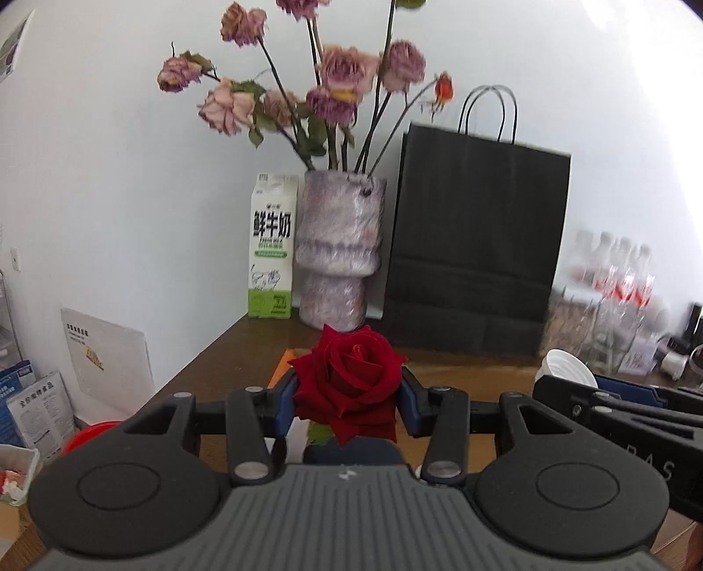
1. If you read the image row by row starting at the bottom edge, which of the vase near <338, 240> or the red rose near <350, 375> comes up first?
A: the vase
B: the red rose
B
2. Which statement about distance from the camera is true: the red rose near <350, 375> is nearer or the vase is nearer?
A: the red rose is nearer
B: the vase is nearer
A
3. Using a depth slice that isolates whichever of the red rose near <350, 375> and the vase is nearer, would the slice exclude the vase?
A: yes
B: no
A
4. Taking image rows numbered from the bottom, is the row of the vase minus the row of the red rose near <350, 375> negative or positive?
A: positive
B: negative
A
